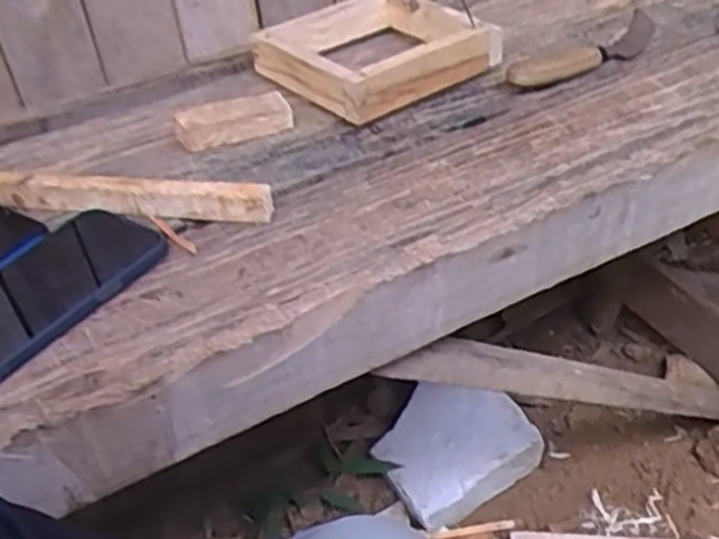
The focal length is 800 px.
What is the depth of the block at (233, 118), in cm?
65.1
